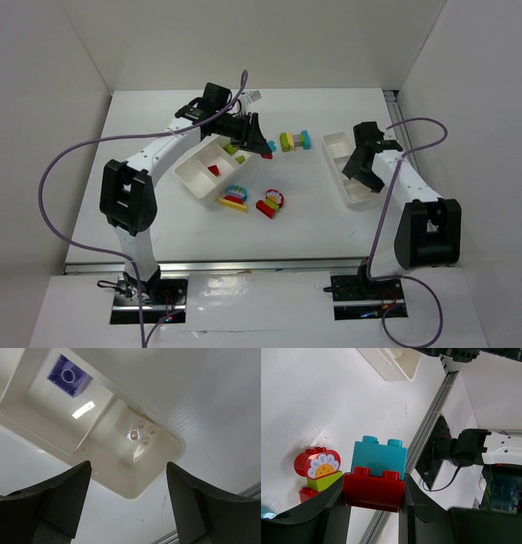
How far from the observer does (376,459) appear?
120mm

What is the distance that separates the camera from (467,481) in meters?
0.839

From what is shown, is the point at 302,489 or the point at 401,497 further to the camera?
the point at 302,489

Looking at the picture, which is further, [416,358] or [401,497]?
[416,358]

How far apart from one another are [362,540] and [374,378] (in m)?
0.332

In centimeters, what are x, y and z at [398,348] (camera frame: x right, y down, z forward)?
(1.5, -21.0, 45.3)

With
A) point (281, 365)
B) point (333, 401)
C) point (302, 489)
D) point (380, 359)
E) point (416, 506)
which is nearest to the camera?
point (416, 506)

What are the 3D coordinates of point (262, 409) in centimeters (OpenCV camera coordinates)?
(-17.0, -4.8, 26.0)

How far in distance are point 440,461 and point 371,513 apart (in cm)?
29.8

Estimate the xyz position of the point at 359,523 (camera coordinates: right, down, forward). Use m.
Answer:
(-0.065, 0.157, 0.404)

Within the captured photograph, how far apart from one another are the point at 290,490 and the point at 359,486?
0.767 ft

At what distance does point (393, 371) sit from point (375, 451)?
0.311 meters

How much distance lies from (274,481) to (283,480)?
0.039ft

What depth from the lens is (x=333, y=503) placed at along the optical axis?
3.53 inches

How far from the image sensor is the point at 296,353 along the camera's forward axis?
0.292m

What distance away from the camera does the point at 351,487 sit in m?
0.107

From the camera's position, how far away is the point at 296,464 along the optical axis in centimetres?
29.0

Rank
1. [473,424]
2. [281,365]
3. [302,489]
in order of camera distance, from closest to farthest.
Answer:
[281,365], [302,489], [473,424]

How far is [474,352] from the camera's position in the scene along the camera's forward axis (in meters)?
0.337

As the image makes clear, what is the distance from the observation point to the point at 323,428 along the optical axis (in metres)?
0.332

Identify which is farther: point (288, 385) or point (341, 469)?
point (341, 469)

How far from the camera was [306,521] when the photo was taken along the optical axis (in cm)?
6.1

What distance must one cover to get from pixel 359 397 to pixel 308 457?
0.160 meters
